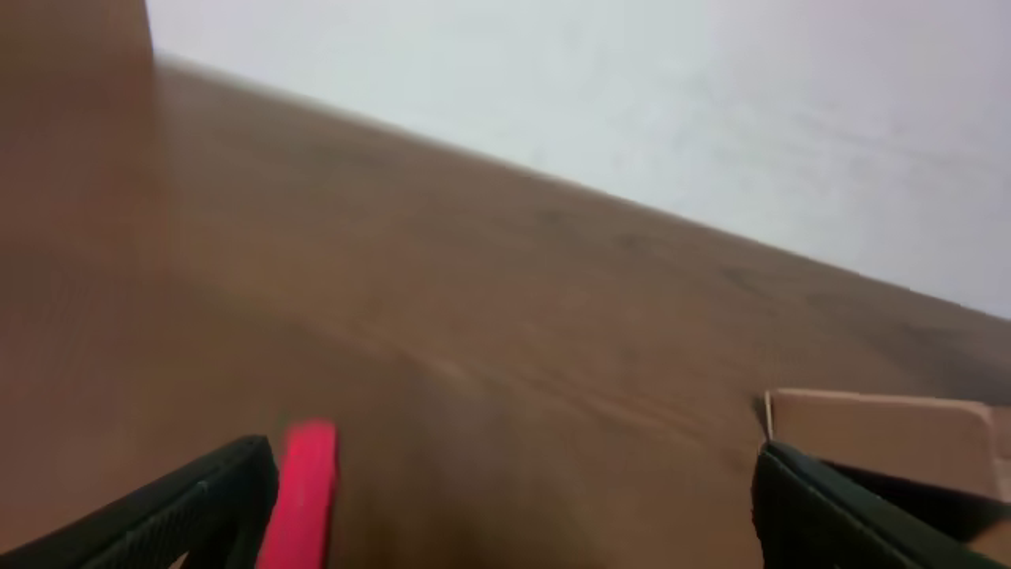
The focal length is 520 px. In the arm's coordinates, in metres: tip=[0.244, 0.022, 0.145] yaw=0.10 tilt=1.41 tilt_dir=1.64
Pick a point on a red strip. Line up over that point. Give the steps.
Red strip: at (305, 490)
Going straight down, the gripper lands: below the image
Error right in the image ≈ -0.060 m
Error up in the image ≈ 0.077 m
Image right, in the arm's axes = (cos(yaw), sin(yaw)) = (cos(0.10), sin(0.10)) = (0.995, 0.100)
Image up, in the arm's axes = (-sin(yaw), cos(yaw)) = (-0.100, 0.995)
Move = error right * image right + error up * image up = -0.060 * (0.995, 0.100) + 0.077 * (-0.100, 0.995) = (-0.067, 0.071) m
New position = tip + move = (0.244, 0.022) + (-0.067, 0.071) = (0.177, 0.093) m
Length of the move = sqrt((-0.067)^2 + 0.071^2) = 0.098 m
Lined up before the move (within 0.02 m)? 0.098 >= 0.02, so no
